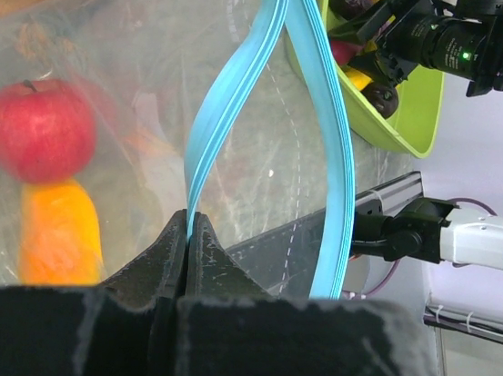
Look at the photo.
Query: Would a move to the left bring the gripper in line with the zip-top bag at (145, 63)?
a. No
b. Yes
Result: b
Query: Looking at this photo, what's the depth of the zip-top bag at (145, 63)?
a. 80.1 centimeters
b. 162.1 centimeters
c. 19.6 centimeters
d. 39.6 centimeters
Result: d
